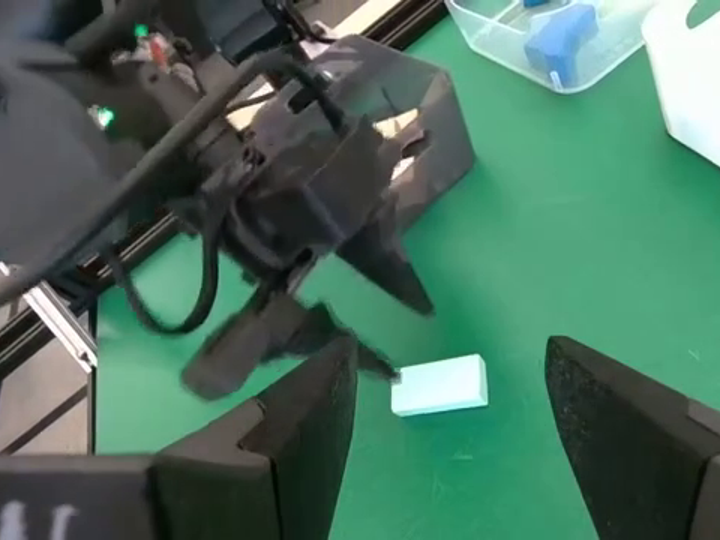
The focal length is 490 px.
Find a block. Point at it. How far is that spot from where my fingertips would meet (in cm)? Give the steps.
Where the fingertips would meet: at (450, 354), depth ≈ 10.9 cm
Block: at (440, 386), depth ≈ 31.1 cm
Forward = object depth − fingertip depth = 31.1 − 10.9 = 20.2 cm
Right of the fingertips ≈ 1.3 cm
Down from the fingertips ≈ 5.4 cm
Total distance = √(forward² + right² + down²) = √(20.2² + 1.3² + 5.4²) = 20.9 cm
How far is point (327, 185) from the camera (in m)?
0.213
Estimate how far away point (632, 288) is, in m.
0.298
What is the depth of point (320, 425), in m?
0.075
